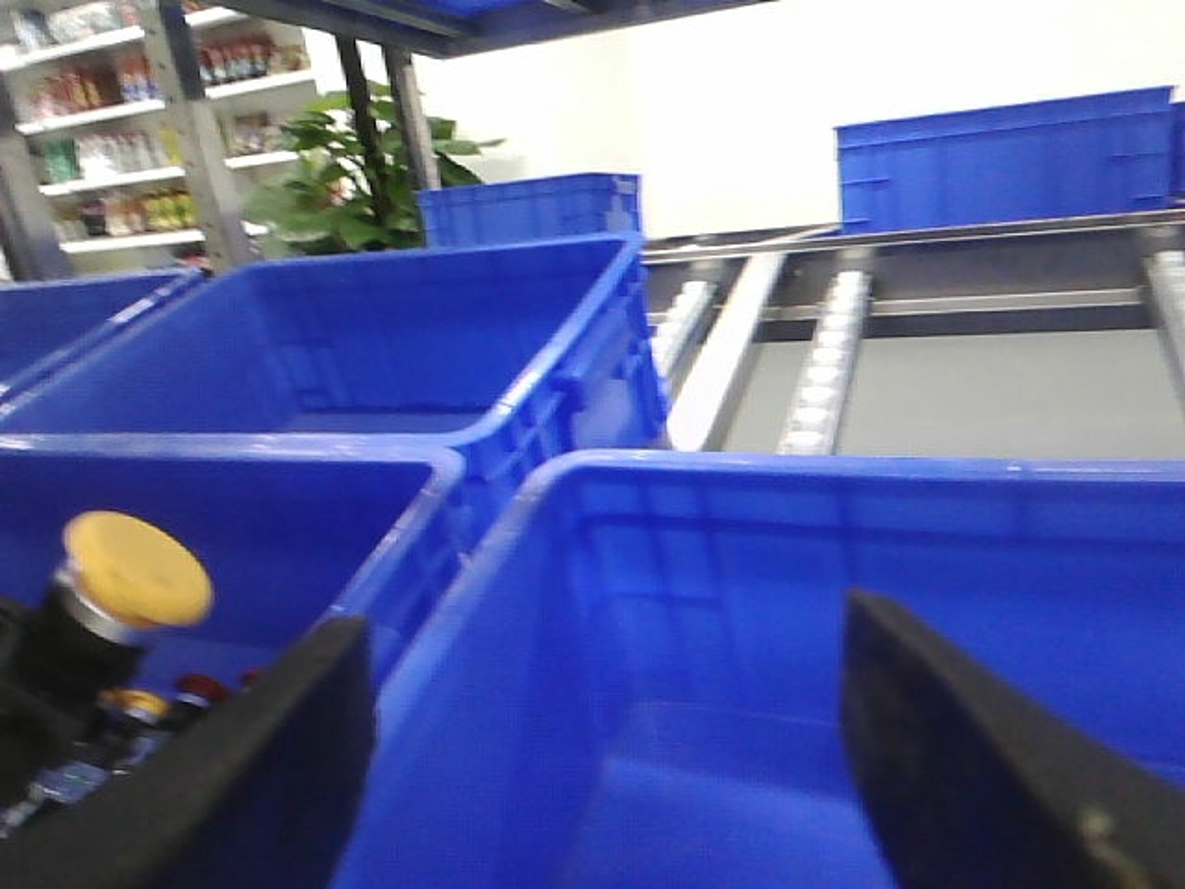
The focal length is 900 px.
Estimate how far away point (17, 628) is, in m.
0.252
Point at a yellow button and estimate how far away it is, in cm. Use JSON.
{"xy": [134, 569], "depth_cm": 26.2}
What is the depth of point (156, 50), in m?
1.103
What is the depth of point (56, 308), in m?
0.810
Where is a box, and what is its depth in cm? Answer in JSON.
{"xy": [611, 712], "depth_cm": 46.9}
